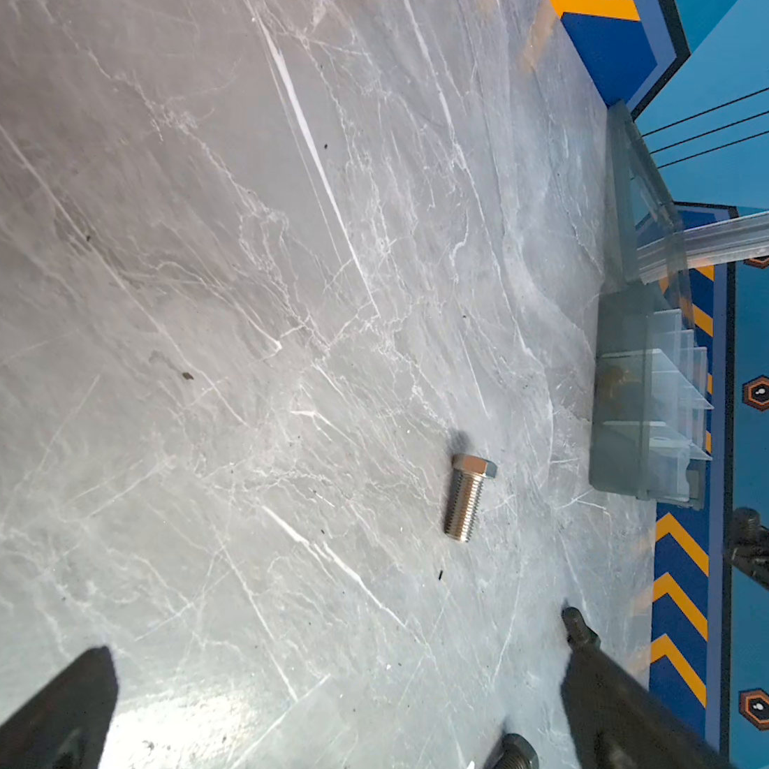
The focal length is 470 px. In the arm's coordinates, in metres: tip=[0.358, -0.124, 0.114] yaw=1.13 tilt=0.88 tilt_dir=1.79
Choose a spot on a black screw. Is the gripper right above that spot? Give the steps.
Black screw: pixel (520, 761)
Where the gripper would land: (137, 566)
Error right in the picture: about 0.261 m
Error up in the picture: about -0.179 m
Picture right, in the arm's axes = (cos(yaw), sin(yaw)) = (cos(1.13), sin(1.13)) = (0.427, 0.904)
Picture up, in the arm's axes = (-sin(yaw), cos(yaw)) = (-0.904, 0.427)
Move = error right * picture right + error up * picture up = 0.261 * (0.427, 0.904) + (-0.179) * (-0.904, 0.427) = (0.273, 0.160) m
Goal = tip + move = (0.358, -0.124) + (0.273, 0.160) = (0.631, 0.036) m
Length of the move = sqrt(0.273^2 + 0.160^2) = 0.316 m
Lined up (within 0.02 m)? 0.316 >= 0.02, so no
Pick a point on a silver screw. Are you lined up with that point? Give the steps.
Silver screw: pixel (473, 468)
Where the gripper would land: (137, 566)
Error right in the picture: about 0.196 m
Error up in the picture: about 0.021 m
Picture right, in the arm's axes = (cos(yaw), sin(yaw)) = (cos(1.13), sin(1.13)) = (0.427, 0.904)
Picture up, in the arm's axes = (-sin(yaw), cos(yaw)) = (-0.904, 0.427)
Move = error right * picture right + error up * picture up = 0.196 * (0.427, 0.904) + 0.021 * (-0.904, 0.427) = (0.065, 0.186) m
Goal = tip + move = (0.358, -0.124) + (0.065, 0.186) = (0.423, 0.062) m
Length of the move = sqrt(0.065^2 + 0.186^2) = 0.197 m
Lined up (within 0.02 m)? 0.197 >= 0.02, so no
